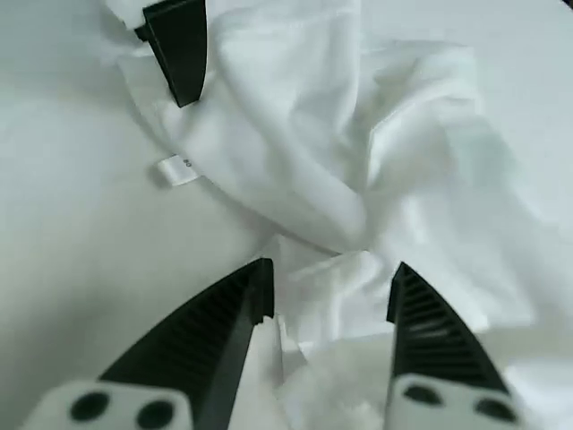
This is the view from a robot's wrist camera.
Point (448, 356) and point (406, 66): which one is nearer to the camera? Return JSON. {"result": "point (448, 356)"}
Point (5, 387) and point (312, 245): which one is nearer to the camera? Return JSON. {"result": "point (5, 387)"}
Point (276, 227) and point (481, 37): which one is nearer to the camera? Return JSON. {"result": "point (276, 227)"}
